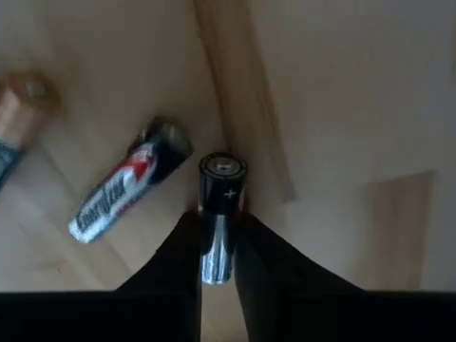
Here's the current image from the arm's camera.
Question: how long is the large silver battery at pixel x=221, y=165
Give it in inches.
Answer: 1.8

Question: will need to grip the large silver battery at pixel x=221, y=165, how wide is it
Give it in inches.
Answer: 0.5

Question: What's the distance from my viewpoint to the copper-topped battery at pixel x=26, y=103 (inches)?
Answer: 3.4

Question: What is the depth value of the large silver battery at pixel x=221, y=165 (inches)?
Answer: 3.7

